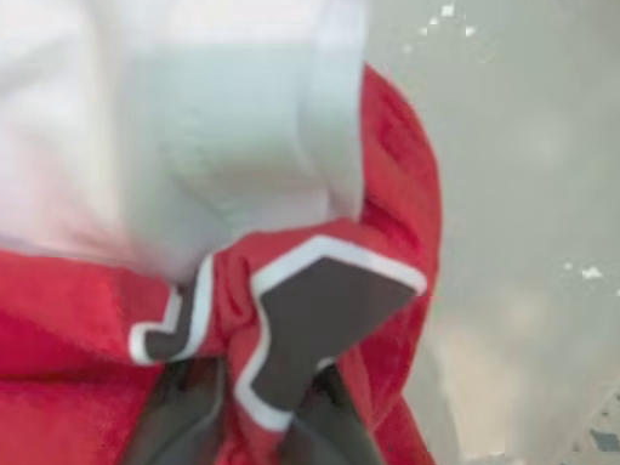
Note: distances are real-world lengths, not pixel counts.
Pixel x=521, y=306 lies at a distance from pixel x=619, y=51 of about 3.1 inches.
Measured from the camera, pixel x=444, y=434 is 7.4 inches away.
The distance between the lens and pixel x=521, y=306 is 7.5 inches.
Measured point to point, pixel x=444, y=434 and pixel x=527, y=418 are 1.0 inches apart.
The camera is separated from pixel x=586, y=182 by 7.5 inches.
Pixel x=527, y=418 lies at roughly 7.5 inches from the camera.
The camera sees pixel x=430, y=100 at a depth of 7.2 inches.
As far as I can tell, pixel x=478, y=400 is 7.4 inches from the camera.
